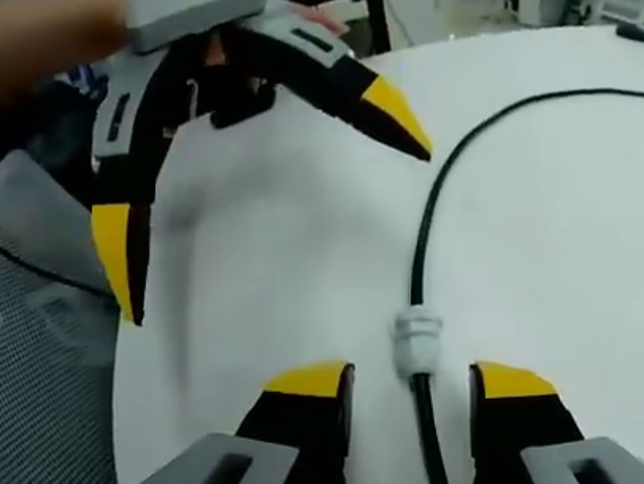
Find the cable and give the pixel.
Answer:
[424,219]

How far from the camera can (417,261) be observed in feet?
0.598

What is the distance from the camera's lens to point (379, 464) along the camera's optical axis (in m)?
0.120

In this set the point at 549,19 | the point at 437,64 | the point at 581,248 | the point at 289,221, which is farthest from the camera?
the point at 549,19

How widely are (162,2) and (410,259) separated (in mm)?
191

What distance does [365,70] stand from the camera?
157mm

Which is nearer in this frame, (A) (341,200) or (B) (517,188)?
(B) (517,188)

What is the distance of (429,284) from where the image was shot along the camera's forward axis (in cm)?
17.6

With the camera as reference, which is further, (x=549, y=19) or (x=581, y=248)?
(x=549, y=19)

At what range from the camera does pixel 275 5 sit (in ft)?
0.538

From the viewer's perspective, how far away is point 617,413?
0.090 m

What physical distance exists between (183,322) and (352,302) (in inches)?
4.50

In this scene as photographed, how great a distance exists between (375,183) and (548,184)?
0.131 m

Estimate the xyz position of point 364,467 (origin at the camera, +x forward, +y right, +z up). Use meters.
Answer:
(0.121, 0.012, -0.097)

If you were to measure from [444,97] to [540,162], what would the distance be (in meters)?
0.155

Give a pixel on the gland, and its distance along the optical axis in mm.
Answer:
[416,338], 142 mm

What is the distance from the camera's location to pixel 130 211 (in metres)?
0.127

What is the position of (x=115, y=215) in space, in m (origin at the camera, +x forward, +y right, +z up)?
(0.123, -0.089, 0.008)

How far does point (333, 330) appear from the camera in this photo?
0.174 m
